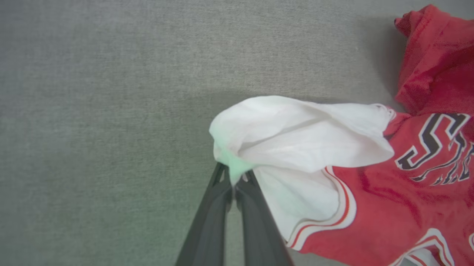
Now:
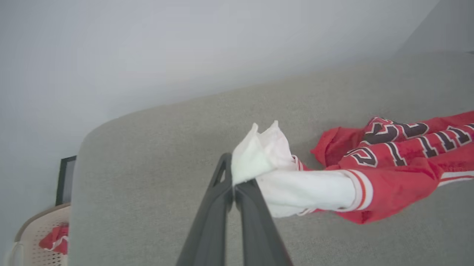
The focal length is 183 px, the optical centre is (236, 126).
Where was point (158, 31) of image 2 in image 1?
out of view
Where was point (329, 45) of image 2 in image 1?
out of view
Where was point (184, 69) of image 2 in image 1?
out of view
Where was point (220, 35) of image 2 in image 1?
out of view
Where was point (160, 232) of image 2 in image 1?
[57, 106]
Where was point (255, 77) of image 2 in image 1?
out of view
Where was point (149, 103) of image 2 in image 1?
out of view
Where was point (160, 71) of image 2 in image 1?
out of view
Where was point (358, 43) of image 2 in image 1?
out of view
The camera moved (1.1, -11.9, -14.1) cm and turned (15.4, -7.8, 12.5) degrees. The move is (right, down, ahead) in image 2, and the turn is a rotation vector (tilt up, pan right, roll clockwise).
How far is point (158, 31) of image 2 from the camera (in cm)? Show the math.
Match in image 1: out of view, so can't triangulate
Depth ≈ 37.6 cm
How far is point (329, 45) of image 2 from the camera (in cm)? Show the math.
Match in image 1: out of view, so can't triangulate
Depth ≈ 53.2 cm
